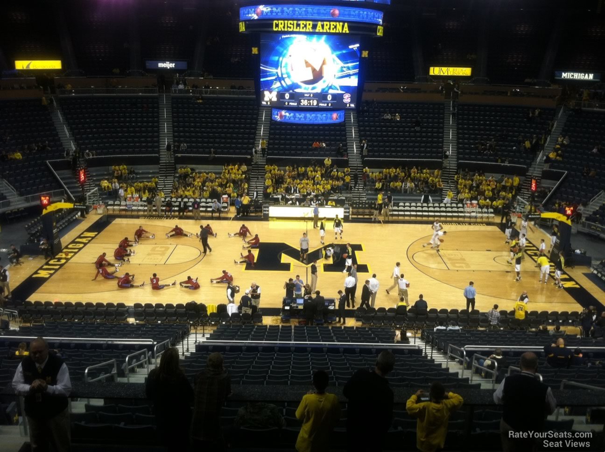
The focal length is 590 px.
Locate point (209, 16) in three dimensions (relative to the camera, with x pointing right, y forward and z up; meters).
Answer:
(-7.96, 50.72, 17.97)

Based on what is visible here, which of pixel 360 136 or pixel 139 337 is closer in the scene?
pixel 139 337

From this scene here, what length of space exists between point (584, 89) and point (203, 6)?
31635 millimetres

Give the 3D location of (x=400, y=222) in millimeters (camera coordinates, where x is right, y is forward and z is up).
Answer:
(5758, 34781, 179)

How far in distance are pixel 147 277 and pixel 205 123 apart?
2160 cm

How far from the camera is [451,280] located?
25.3m

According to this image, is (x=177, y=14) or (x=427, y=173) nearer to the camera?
(x=427, y=173)

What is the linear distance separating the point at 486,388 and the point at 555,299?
13.3m

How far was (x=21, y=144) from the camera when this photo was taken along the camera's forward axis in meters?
37.5

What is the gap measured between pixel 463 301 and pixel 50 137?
2946 cm

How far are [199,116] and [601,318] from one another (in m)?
32.4

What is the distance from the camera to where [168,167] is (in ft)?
135

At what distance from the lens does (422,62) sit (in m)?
49.2

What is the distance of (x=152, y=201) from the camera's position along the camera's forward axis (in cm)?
3516

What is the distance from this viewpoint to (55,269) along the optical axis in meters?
25.5

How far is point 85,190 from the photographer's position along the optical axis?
37.7 m

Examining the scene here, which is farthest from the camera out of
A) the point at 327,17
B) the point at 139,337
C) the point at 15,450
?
the point at 327,17

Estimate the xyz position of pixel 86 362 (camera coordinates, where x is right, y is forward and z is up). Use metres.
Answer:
(-4.25, 11.62, -2.69)

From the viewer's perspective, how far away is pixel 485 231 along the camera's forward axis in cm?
3312

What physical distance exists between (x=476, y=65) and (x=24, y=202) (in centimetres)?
3604

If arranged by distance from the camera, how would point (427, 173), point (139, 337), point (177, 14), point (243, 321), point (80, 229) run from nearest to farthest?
point (139, 337) < point (243, 321) < point (80, 229) < point (427, 173) < point (177, 14)

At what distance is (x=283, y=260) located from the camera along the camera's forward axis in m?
27.2

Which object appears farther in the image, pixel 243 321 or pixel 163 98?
pixel 163 98
